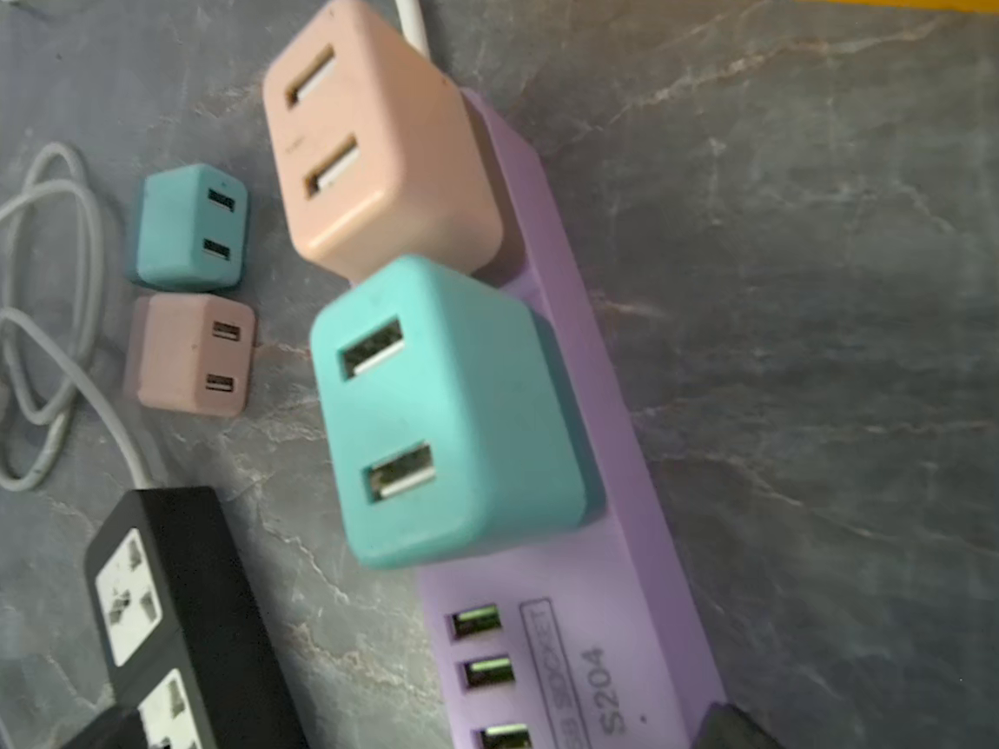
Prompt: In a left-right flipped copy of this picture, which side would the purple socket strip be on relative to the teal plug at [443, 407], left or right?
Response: left

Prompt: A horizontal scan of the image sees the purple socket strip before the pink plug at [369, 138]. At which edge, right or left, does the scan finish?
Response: left

